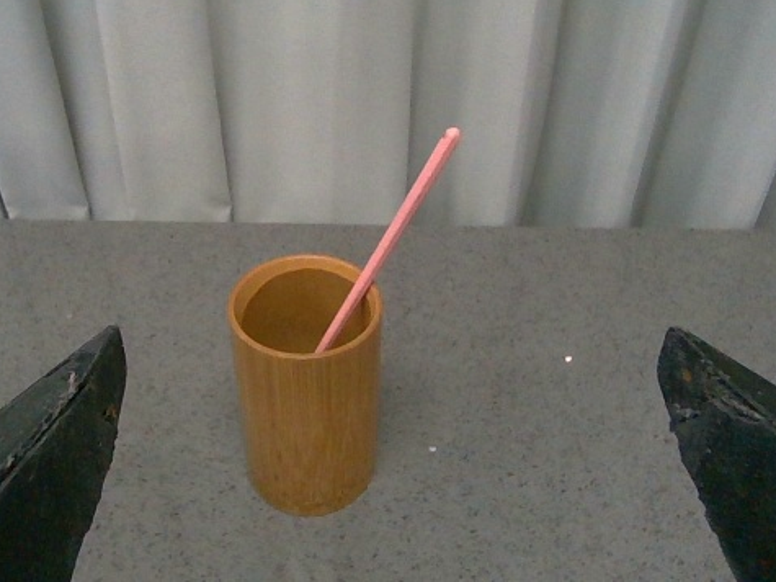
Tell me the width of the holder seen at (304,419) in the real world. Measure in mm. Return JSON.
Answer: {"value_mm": 75}
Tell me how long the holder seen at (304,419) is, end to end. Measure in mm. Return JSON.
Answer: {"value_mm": 149}
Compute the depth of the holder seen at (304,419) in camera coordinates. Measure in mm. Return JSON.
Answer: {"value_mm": 334}
